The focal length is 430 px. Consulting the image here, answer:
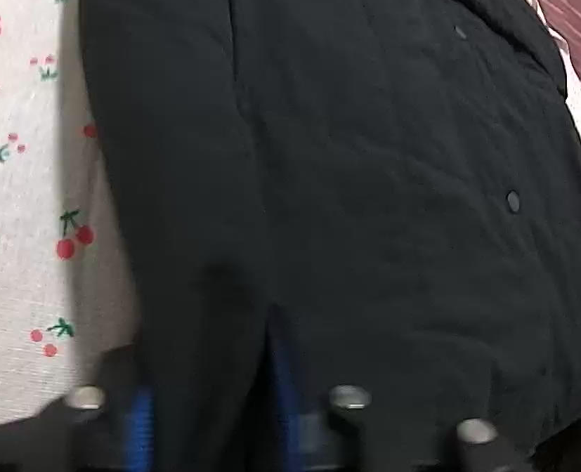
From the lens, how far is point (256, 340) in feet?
0.384

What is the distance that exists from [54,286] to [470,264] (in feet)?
0.655

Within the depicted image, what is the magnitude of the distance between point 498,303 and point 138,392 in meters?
0.212

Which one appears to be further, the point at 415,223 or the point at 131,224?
the point at 415,223

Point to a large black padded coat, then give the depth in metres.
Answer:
(374,83), 0.218 metres

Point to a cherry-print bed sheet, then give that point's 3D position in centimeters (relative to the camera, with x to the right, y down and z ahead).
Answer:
[22,131], at (-9.4, -3.7, 12.9)

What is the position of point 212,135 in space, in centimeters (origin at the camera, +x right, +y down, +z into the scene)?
(-2.5, -3.3, 13.8)

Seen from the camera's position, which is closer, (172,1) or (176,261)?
(176,261)

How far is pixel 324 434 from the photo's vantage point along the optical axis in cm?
7.4

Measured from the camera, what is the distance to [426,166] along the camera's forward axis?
22.3 centimetres

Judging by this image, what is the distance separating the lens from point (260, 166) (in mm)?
160

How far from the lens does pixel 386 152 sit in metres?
0.206

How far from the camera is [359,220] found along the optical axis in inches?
7.15

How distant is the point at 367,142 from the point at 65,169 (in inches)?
5.23

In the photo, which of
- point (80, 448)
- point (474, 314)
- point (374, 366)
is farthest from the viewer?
point (474, 314)

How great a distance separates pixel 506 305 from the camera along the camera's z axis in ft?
0.765

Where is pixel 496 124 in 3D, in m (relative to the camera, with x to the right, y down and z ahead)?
(0.164, -0.083, 0.303)

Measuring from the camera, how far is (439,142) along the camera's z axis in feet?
0.784

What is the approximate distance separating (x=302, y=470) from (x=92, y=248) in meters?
0.102
